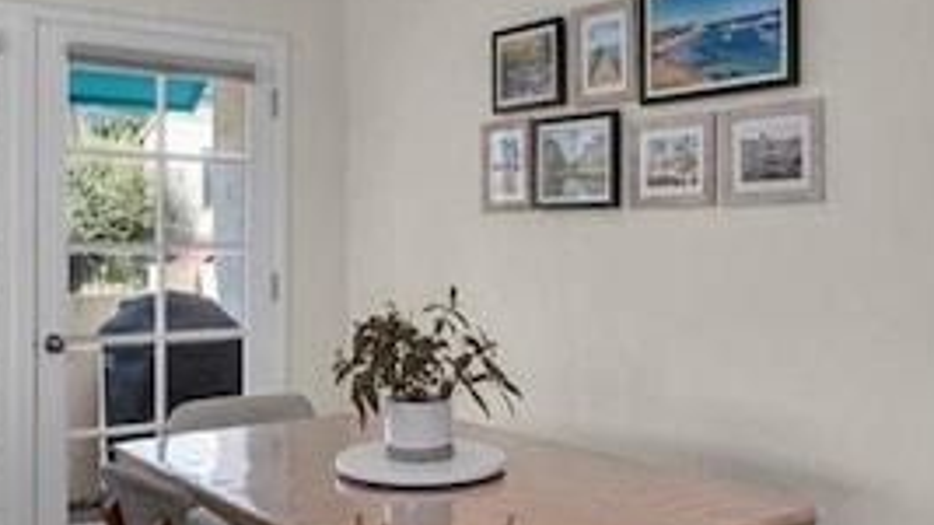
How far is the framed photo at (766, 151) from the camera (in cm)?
282.0
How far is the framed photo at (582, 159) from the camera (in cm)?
337.9
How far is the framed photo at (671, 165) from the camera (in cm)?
309.6
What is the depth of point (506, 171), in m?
3.680
